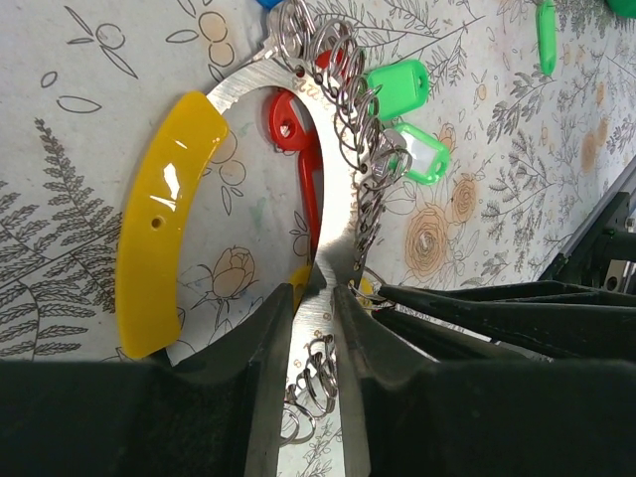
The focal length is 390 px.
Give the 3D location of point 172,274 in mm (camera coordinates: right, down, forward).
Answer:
(-46, 10, 119)

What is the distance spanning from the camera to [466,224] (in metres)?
0.235

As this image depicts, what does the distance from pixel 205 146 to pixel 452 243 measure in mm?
161

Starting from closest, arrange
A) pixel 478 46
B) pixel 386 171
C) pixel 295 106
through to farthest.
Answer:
1. pixel 295 106
2. pixel 386 171
3. pixel 478 46

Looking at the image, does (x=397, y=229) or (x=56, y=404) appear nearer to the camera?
(x=56, y=404)

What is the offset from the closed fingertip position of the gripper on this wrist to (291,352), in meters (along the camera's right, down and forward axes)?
(-0.008, 0.025, 0.006)

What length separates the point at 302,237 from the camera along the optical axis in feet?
0.510

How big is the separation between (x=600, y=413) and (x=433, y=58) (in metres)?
0.198

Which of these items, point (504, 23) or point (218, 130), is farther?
point (504, 23)

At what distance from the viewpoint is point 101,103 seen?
0.104 meters

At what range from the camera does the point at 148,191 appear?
110 mm

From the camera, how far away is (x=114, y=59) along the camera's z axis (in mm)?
105

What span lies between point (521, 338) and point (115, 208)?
0.420 ft

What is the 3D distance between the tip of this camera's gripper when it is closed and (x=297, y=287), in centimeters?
0.8

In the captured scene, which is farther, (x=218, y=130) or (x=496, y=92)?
(x=496, y=92)

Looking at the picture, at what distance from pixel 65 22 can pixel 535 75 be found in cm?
28.3

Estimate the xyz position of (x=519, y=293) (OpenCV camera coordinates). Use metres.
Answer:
(0.084, 0.021, 0.162)

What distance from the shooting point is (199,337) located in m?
0.132

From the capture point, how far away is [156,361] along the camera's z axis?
0.404ft

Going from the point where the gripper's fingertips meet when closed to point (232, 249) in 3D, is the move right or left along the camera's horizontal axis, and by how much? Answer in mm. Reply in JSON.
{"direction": "left", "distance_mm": 27}

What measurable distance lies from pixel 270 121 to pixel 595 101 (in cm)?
36.4

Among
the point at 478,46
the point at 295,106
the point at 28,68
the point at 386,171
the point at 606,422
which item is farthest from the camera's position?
the point at 478,46

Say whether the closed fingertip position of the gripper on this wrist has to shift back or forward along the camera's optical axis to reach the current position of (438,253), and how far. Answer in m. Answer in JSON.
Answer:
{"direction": "forward", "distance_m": 0.071}

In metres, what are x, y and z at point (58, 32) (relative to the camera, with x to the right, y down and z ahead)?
(-0.066, -0.053, 0.096)

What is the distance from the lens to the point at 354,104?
0.501ft

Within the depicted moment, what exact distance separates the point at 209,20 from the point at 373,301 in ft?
0.391

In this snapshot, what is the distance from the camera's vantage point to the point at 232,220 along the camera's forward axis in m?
0.134
